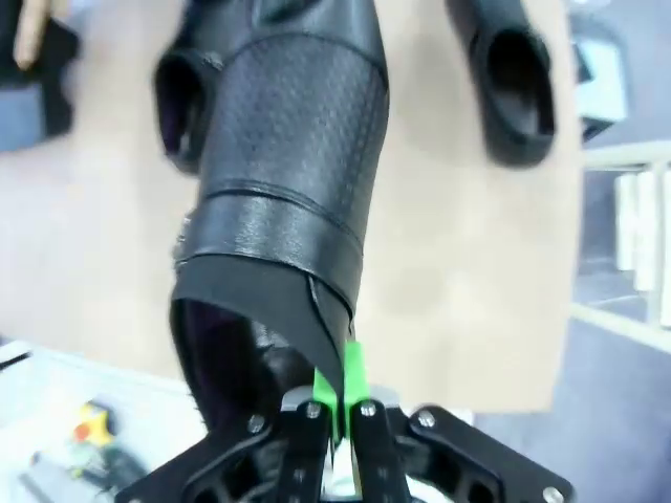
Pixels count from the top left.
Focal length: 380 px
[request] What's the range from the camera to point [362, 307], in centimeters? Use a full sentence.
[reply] Measured from the camera, point [362, 307] is 41.8 cm away.
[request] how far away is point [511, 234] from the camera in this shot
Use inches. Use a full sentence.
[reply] In this image, the depth of point [511, 234] is roughly 14.7 in.
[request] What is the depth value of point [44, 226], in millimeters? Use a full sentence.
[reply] From where the picture was taken, point [44, 226] is about 494 mm away.
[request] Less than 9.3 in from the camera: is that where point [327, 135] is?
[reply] yes
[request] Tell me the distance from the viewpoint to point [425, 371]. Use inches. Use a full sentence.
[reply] Point [425, 371] is at a depth of 16.5 in.
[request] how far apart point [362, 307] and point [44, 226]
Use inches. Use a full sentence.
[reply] The straight-line distance between point [362, 307] and point [44, 226] is 20.7 in.
